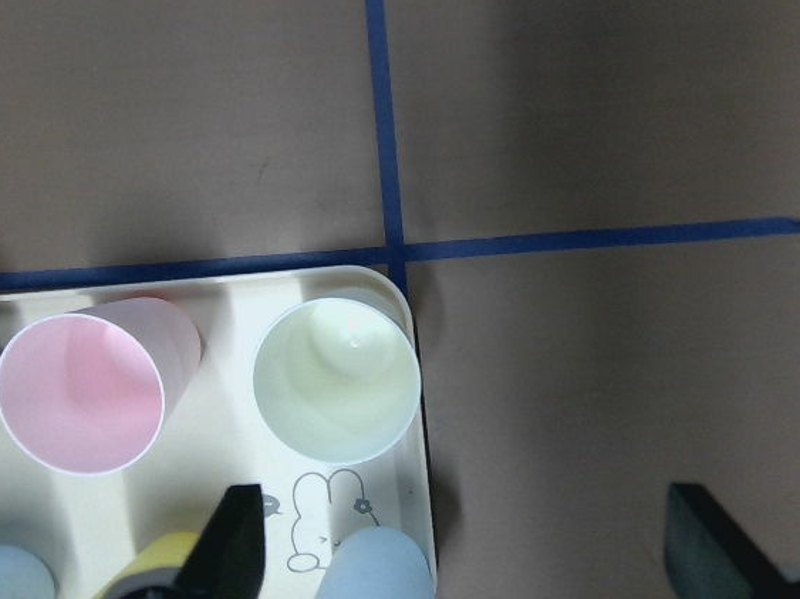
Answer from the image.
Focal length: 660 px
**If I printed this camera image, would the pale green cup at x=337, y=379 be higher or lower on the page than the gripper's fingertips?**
higher

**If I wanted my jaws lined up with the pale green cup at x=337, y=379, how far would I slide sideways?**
6.1 centimeters to the left

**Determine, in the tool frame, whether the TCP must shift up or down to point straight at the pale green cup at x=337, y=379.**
down

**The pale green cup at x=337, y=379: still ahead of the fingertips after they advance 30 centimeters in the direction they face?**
no

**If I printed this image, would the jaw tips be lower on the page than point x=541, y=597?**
no

